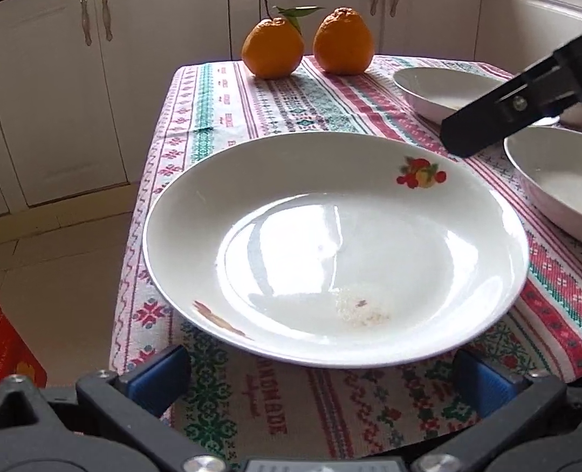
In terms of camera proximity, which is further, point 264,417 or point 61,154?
point 61,154

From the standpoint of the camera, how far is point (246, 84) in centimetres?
46.9

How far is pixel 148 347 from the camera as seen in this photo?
0.159m

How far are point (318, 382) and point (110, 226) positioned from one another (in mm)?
1221

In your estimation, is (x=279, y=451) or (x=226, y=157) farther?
(x=226, y=157)

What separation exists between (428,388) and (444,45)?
1.334m

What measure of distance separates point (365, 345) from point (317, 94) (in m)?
0.346

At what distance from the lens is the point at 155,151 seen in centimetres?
32.0

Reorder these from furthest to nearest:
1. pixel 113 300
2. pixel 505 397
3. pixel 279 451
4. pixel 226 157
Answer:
pixel 113 300 > pixel 226 157 > pixel 279 451 > pixel 505 397

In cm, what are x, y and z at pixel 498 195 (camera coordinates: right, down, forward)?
(11.1, -2.3, 19.5)

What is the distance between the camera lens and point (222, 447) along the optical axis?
12.2cm

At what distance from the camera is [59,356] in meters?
0.824

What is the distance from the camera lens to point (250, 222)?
22.1 centimetres

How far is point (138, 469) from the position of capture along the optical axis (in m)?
0.056

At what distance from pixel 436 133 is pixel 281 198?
185 mm

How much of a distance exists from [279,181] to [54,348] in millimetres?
890

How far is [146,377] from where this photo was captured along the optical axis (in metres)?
0.105

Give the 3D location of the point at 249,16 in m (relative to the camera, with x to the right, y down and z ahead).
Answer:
(-0.125, -0.613, 1.004)

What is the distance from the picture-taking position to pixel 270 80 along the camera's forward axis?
48.5 cm

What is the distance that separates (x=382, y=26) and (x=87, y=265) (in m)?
1.140

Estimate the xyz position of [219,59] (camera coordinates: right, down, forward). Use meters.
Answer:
(-0.210, -0.503, 1.060)

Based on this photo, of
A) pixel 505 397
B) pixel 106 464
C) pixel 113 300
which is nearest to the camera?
pixel 106 464

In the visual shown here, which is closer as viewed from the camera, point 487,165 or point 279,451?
point 279,451
